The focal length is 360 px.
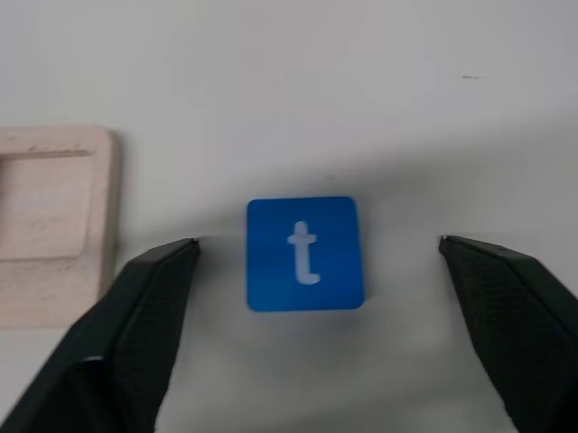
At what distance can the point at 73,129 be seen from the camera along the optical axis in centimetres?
10.9

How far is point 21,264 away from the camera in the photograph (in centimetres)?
9.9

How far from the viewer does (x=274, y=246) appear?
0.310 ft

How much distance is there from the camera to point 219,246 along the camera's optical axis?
104mm

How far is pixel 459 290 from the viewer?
0.303 ft

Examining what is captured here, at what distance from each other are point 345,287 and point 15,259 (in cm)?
9.3

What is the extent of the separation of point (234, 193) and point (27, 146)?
0.213ft

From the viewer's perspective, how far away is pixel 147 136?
0.366ft

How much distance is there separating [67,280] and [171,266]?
0.040m

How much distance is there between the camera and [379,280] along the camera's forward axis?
10.2cm

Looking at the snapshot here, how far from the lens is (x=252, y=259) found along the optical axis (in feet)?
0.307

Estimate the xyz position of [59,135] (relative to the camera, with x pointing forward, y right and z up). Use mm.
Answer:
(108, -69, 25)

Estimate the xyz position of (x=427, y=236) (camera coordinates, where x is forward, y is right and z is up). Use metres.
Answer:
(0.105, 0.042, -0.006)

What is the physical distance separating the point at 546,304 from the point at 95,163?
11.7 cm

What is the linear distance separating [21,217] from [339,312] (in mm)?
97

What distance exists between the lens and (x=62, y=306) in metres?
0.095

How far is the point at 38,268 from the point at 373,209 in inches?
3.85

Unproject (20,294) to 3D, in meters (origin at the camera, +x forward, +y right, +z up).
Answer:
(0.097, -0.073, -0.021)
